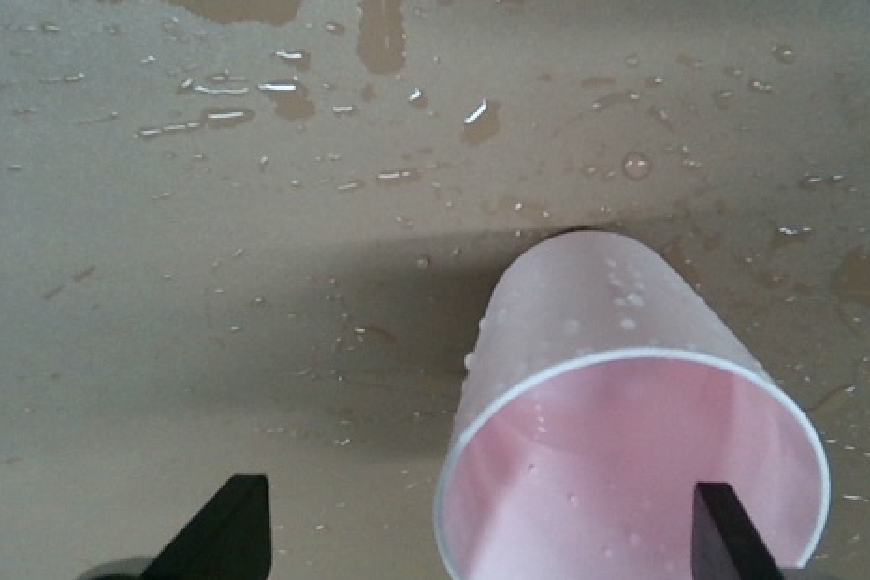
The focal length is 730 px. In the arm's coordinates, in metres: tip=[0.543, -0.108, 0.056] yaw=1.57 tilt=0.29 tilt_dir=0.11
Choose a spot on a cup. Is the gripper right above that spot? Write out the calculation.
Cup: pixel (610, 397)
Spot straight below the gripper: (482, 521)
Gap right in the picture ≈ 0.036 m
Gap up in the picture ≈ -0.001 m
Picture right, in the arm's axes = (cos(yaw), sin(yaw)) = (cos(1.57), sin(1.57)) = (0.001, 1.000)
Picture up, in the arm's axes = (-sin(yaw), cos(yaw)) = (-1.000, 0.001)
Move = gap right * picture right + gap up * picture up = 0.036 * (0.001, 1.000) + (-0.001) * (-1.000, 0.001) = (0.001, 0.036) m
Goal = tip + move = (0.543, -0.108) + (0.001, 0.036) = (0.544, -0.072) m
Length of the move = sqrt(0.001^2 + 0.036^2) = 0.036 m
Lined up (within 0.02 m)? 0.036 >= 0.02, so no
